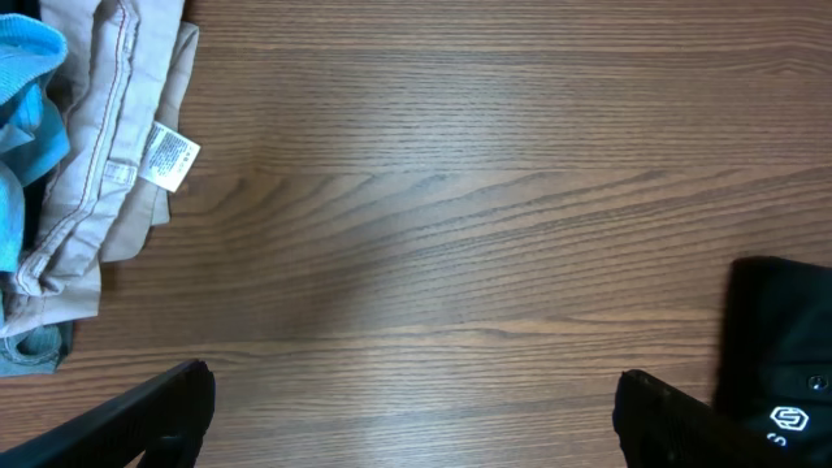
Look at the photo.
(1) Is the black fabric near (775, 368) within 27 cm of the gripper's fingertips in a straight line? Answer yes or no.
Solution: No
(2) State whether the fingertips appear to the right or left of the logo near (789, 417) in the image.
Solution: Left
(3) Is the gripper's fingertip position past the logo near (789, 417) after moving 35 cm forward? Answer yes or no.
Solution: Yes
